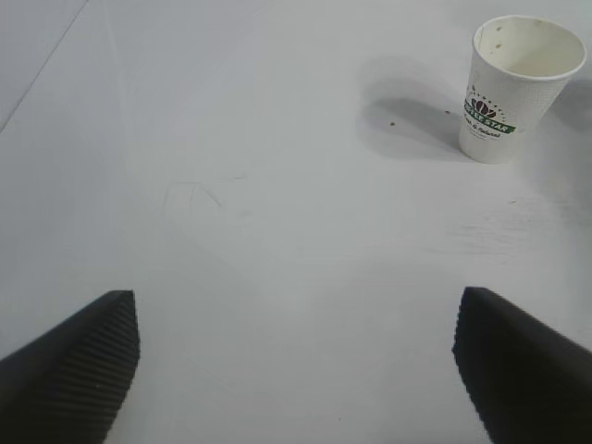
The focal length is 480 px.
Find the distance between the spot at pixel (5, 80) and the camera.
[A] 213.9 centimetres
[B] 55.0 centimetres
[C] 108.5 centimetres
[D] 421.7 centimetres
B
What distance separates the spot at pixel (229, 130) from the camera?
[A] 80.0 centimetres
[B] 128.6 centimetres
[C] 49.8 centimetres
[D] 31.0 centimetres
C
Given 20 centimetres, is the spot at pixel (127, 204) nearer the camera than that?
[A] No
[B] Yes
A
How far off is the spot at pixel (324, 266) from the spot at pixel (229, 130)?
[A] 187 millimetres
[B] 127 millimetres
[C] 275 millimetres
A
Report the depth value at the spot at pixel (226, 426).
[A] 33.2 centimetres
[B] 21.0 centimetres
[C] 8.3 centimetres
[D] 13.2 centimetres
A
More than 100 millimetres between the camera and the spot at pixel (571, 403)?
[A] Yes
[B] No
B
